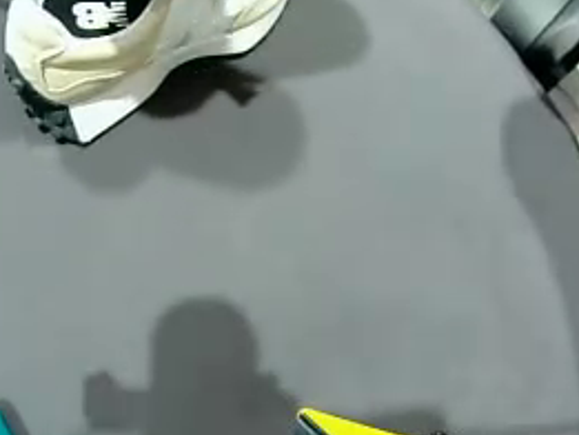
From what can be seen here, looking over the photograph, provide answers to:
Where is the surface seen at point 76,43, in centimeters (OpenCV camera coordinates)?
(-12.4, -11.1, 25.4)

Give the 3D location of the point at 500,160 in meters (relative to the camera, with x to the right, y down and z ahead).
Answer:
(0.210, -0.056, 0.426)

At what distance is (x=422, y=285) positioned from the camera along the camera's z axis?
0.36 m

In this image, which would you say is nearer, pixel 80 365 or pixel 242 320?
pixel 80 365

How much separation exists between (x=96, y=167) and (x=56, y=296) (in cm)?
10.0

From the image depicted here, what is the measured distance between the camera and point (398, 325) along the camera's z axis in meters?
0.35

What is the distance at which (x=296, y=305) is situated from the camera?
1.085 feet

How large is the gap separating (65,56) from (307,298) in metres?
0.23

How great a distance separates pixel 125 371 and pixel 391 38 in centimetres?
38.2

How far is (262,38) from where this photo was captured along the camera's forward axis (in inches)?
15.62

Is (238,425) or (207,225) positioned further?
(207,225)

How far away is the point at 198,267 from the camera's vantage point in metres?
0.32

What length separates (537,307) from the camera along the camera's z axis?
1.277 feet

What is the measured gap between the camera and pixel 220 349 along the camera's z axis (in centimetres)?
30.7

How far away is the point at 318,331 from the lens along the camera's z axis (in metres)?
0.33

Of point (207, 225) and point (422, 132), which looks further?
point (422, 132)

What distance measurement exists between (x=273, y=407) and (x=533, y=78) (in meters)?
0.46
